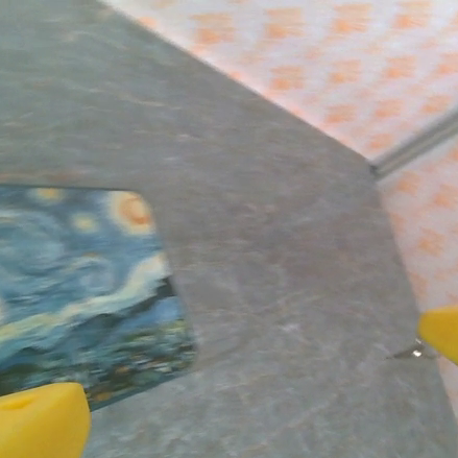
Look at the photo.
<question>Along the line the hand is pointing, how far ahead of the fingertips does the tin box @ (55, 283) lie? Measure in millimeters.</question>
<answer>117</answer>
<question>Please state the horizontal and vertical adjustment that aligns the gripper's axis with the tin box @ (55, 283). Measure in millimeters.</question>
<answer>left 121, down 38</answer>
